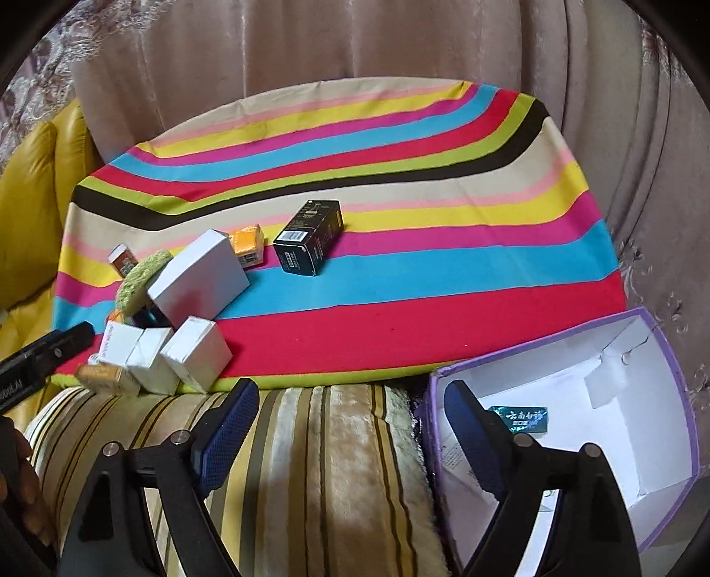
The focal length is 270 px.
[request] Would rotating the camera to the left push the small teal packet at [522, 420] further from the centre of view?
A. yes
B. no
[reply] A.
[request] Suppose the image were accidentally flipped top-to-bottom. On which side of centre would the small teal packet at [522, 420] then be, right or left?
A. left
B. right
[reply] B.
